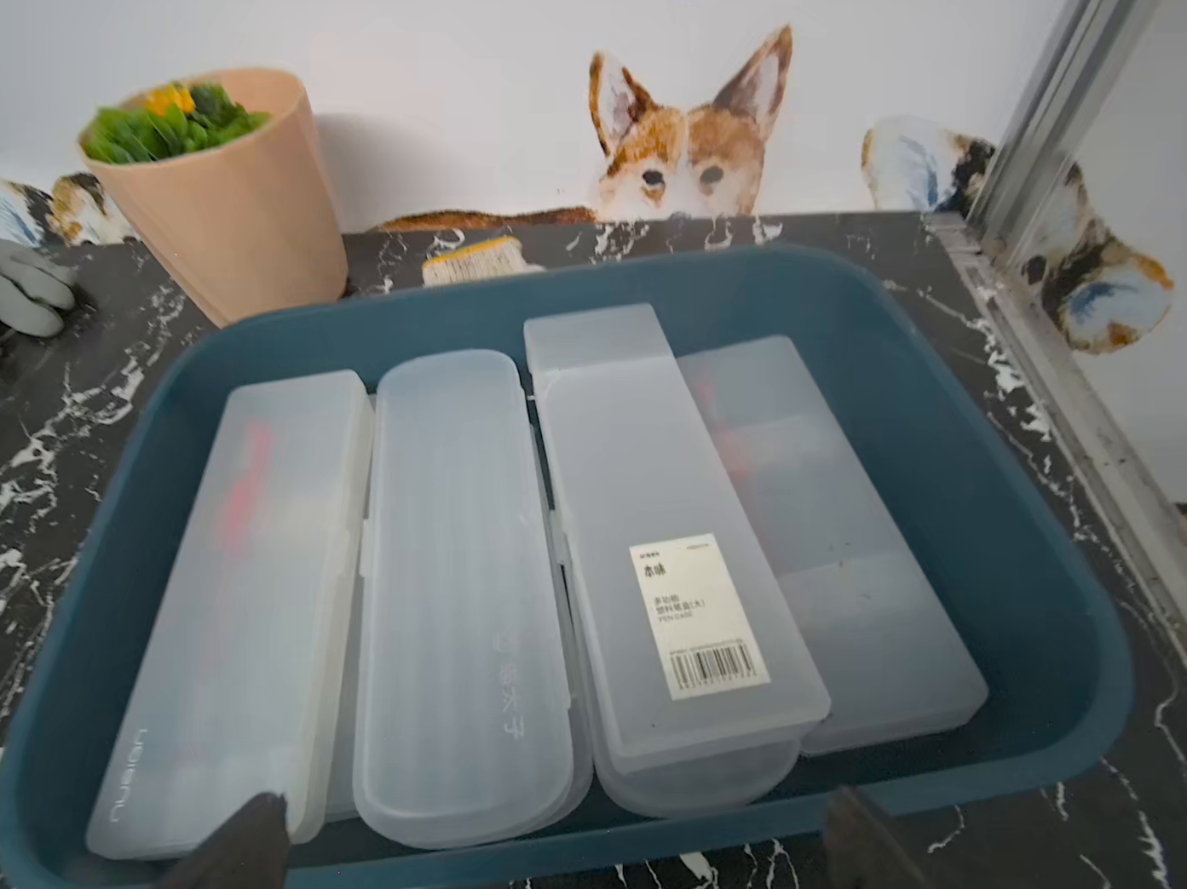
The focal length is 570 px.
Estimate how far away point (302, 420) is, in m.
0.278
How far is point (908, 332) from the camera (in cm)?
24.9
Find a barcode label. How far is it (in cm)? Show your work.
Location: (693, 604)
Endpoints: (677, 539), (721, 690)
Size in pixels = √((721 - 677)² + (690 - 539)²) = 157 px
Physical size ≈ 5.3 cm
Depth = focal length · physical size / size in pixels = 570 · 5.3 / 157 = 19.2 cm
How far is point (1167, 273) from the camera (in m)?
0.334
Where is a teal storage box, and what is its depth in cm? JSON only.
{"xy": [1017, 586], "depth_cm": 20.0}
